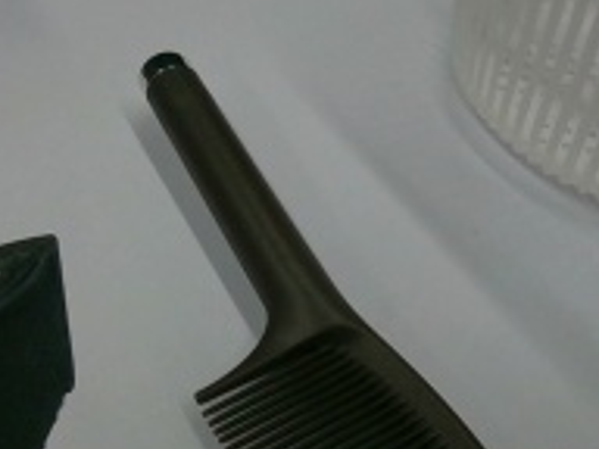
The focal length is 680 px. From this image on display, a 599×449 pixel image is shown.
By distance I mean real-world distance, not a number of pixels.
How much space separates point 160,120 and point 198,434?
0.334ft

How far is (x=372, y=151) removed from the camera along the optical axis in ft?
0.747

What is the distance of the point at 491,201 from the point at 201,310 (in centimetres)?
9.6

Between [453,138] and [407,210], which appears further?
[453,138]

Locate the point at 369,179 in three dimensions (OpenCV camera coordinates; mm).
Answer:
(23, -15, 220)

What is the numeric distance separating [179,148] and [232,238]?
0.126 feet

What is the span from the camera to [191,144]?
0.681ft

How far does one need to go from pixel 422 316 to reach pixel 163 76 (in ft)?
0.368

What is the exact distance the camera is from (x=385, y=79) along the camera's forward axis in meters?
0.253

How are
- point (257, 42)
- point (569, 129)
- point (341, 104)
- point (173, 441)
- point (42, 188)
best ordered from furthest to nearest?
point (257, 42)
point (341, 104)
point (42, 188)
point (569, 129)
point (173, 441)

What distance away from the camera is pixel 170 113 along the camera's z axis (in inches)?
8.46

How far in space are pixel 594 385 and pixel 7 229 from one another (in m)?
0.173

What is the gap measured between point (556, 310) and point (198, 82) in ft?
0.428

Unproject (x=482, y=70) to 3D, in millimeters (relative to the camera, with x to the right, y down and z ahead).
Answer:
(60, -51, 219)

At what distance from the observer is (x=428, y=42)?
267 mm

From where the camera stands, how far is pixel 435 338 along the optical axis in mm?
182

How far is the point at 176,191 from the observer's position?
217 mm

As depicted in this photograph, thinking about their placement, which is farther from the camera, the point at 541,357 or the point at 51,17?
the point at 51,17

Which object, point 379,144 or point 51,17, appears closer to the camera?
point 379,144

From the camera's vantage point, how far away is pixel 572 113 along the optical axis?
0.192m

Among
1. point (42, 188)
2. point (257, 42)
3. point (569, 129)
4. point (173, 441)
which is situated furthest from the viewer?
point (257, 42)

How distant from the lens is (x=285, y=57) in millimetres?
262

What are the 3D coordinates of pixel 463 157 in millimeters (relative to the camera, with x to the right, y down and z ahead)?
(55, -23, 226)
